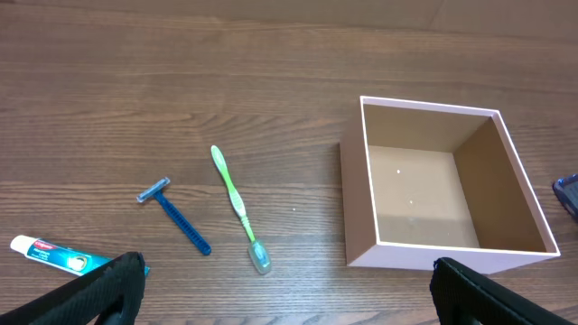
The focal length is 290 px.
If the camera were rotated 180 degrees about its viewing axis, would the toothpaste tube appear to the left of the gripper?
No

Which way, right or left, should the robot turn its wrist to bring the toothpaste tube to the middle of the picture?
Left

